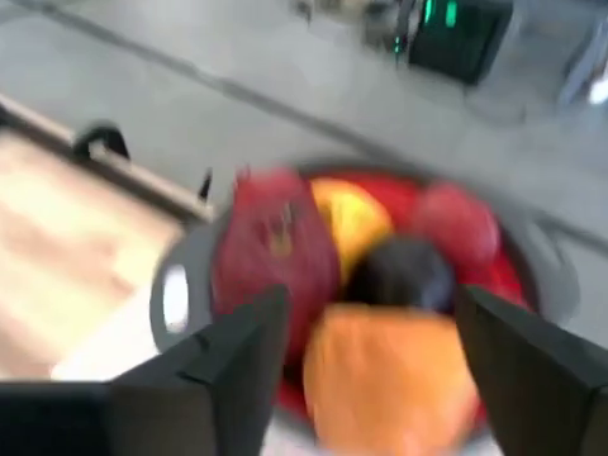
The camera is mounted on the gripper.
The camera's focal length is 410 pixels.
Looking at this photo, what's the depth of the spot at pixel (189, 88)?
1: 109.8cm 2: 227.6cm
2
whats closer to the camera the spot at pixel (479, 23) or the spot at pixel (335, 226)
1: the spot at pixel (479, 23) 2: the spot at pixel (335, 226)
2
I'd like the distance from the camera to the spot at pixel (298, 172).
1: 28.1cm 2: 45.9cm
1
Checking: how far is the spot at pixel (335, 226) from the spot at pixel (521, 369)?
1: 16.7cm 2: 33.4cm 3: 8.4cm 4: 66.7cm
1
The spot at pixel (521, 369) is how far from the camera?
1: 12.5cm 2: 7.3cm
2
As seen in the photo, which lies farther from the camera: the spot at pixel (371, 75) or the spot at pixel (23, 257)?
1: the spot at pixel (371, 75) 2: the spot at pixel (23, 257)
1
Please estimate how far the spot at pixel (298, 172) lies from the spot at pixel (371, 75).
1: 145.3cm 2: 86.6cm 3: 243.8cm 4: 409.2cm
3
